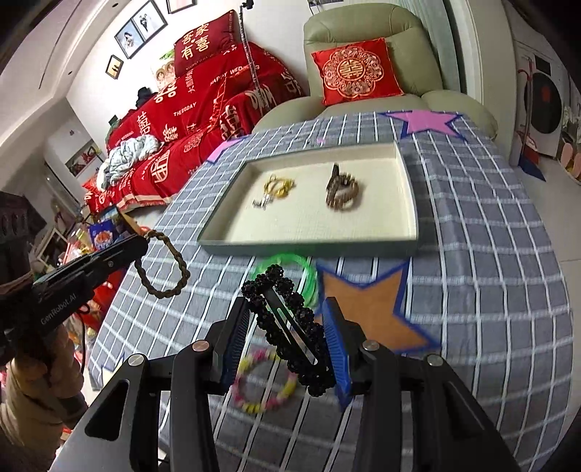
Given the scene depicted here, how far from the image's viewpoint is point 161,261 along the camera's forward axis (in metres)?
0.377

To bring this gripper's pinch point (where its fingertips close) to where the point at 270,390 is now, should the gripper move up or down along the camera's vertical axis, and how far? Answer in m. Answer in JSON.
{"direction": "down", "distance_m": 0.100}

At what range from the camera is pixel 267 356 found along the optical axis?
204mm

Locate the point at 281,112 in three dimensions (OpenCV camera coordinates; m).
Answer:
(-0.012, -0.591, 0.841)

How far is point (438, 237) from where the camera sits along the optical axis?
214mm

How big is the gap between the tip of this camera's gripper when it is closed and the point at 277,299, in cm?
1.2

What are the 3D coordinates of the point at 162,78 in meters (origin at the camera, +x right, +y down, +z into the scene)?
(-1.157, -1.611, 1.421)

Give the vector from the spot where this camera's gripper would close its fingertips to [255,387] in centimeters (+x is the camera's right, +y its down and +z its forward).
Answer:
(-3.0, 10.1, 6.0)

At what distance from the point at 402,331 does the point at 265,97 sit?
1.279 metres

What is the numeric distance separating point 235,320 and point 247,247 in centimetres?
19.2

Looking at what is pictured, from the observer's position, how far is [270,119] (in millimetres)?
828

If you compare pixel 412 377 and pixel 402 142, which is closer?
pixel 412 377

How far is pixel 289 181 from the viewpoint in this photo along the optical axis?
0.360 metres

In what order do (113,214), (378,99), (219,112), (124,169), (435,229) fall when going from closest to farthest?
(435,229) → (113,214) → (378,99) → (219,112) → (124,169)

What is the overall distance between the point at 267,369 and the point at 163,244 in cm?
33.8

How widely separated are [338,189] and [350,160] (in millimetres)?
94

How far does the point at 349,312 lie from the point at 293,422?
0.397ft

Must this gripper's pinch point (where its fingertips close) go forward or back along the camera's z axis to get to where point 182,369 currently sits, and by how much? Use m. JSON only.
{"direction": "back", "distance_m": 0.070}

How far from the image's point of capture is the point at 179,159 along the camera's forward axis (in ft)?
4.142

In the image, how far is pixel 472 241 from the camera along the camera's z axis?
0.191 meters

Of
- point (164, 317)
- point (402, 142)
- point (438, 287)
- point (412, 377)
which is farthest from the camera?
point (402, 142)

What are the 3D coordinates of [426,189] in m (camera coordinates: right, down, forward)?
(0.200, -0.083, 0.262)

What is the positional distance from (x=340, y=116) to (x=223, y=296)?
0.520 metres

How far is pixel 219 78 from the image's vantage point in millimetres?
1271

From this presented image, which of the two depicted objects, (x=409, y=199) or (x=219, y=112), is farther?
(x=219, y=112)

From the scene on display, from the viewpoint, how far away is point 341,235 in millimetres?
266

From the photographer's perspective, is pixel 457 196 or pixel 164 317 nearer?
pixel 457 196
